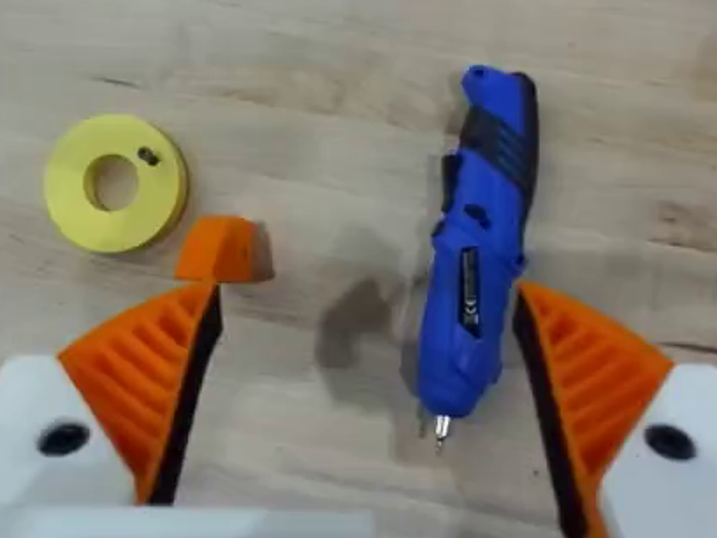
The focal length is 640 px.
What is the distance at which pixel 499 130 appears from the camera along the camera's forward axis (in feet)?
1.202

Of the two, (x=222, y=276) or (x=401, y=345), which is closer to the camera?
(x=222, y=276)

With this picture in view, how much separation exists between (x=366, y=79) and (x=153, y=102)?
141 mm

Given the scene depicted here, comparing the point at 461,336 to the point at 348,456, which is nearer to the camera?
the point at 461,336

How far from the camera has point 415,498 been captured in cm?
39.7

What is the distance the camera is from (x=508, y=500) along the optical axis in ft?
1.287

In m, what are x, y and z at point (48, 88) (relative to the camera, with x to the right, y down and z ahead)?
(-0.209, -0.122, 0.428)

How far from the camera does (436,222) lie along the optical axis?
0.403 metres

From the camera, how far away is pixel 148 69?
1.387 ft

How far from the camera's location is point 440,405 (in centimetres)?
36.1

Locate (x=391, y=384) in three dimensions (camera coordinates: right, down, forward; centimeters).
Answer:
(2.0, 7.1, 40.1)

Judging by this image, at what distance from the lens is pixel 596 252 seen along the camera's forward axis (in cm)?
39.5

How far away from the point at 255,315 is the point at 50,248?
0.478ft

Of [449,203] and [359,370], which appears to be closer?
[449,203]

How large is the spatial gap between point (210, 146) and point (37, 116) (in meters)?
0.121

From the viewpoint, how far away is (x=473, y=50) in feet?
1.333

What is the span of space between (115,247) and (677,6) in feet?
1.253

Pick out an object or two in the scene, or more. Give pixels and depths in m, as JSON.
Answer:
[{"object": "screwdriver", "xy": [473, 252], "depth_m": 0.359}]
